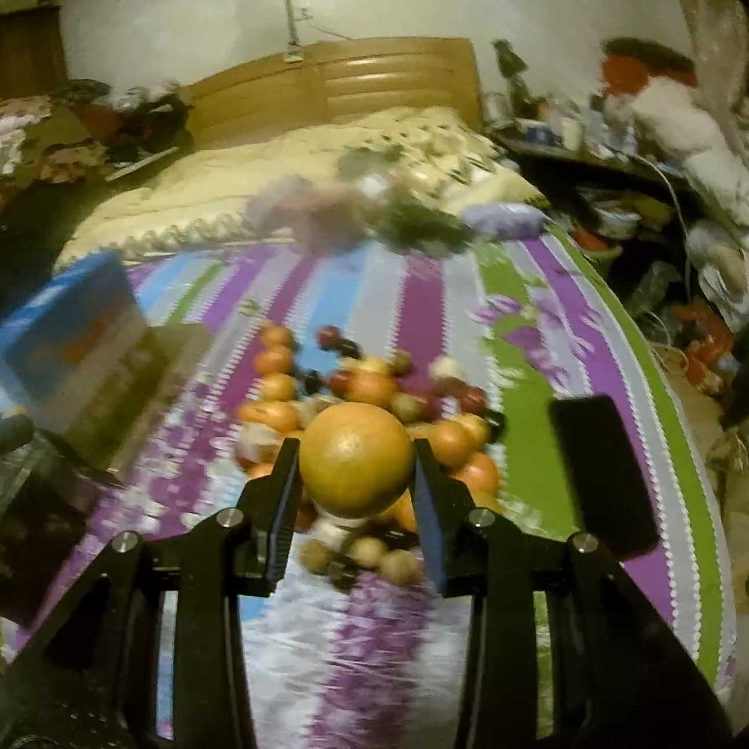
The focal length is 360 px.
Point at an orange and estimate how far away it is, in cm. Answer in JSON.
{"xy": [354, 451], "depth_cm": 10.5}
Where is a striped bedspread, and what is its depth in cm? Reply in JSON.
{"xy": [367, 666], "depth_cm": 17.3}
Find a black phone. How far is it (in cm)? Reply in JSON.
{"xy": [604, 472], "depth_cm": 23.2}
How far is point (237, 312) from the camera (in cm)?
50.1
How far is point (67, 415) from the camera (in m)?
0.250
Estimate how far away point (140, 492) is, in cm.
28.7
